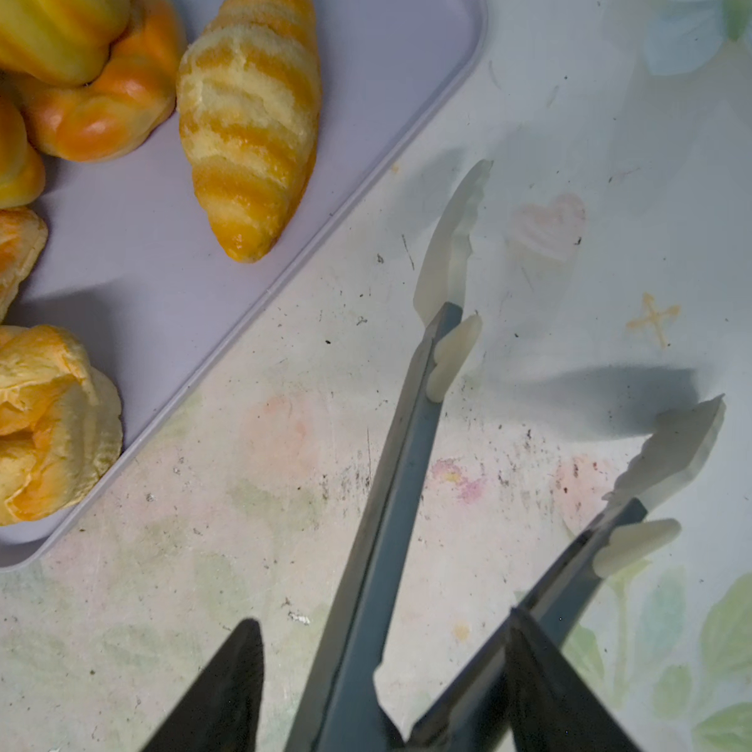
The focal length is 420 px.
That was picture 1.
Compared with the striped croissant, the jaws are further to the right in the image.
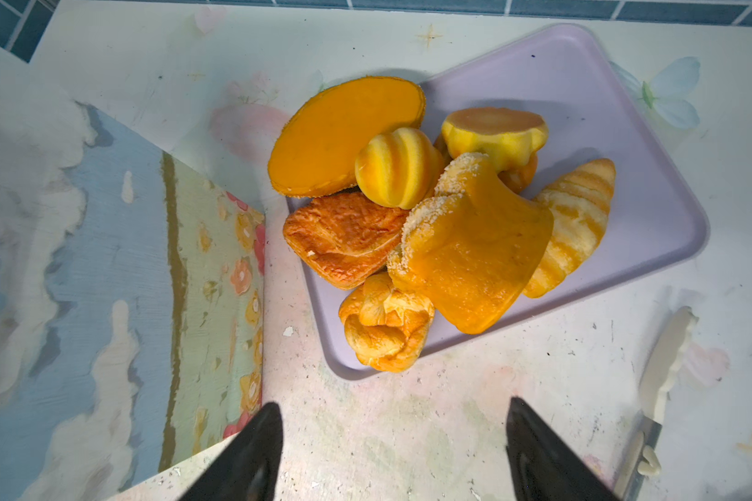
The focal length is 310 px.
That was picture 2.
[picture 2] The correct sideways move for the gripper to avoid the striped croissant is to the left.
